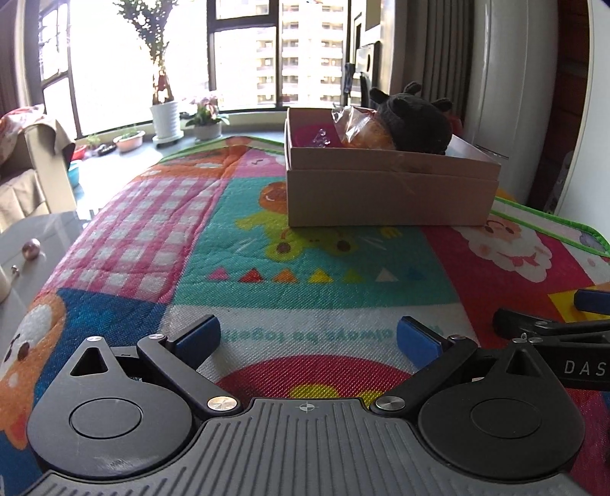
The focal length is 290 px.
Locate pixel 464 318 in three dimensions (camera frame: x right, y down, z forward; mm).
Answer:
(102, 43, 161)

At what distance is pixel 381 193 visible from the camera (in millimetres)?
223

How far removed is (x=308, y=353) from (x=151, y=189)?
27.3 cm

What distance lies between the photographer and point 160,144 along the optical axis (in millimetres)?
2453

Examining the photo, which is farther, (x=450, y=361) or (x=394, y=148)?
(x=394, y=148)

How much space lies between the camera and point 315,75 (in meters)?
2.467

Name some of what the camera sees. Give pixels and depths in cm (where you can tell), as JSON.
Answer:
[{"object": "black plush toy", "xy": [414, 118], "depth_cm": 23.3}, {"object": "grey glass table", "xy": [34, 244]}, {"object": "chair", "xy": [34, 164]}, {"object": "brown cardboard box", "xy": [389, 191], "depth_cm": 22.2}, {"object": "colourful play mat", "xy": [229, 237], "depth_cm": 22.7}]

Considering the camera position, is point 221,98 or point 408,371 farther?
point 221,98

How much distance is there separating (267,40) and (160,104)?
47.11 inches

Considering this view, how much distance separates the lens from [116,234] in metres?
0.223

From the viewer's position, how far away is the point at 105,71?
2.144 metres

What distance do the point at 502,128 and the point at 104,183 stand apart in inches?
98.40

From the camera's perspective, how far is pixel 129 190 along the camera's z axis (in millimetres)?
299

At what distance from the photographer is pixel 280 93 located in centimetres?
256.2

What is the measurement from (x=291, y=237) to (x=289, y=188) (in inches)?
1.55

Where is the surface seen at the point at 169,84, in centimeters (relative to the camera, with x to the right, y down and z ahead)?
(-128.3, -156.6, 211.6)

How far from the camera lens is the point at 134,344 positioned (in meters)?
0.138

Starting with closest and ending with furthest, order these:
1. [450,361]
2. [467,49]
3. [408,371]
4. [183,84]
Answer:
[450,361] → [408,371] → [467,49] → [183,84]
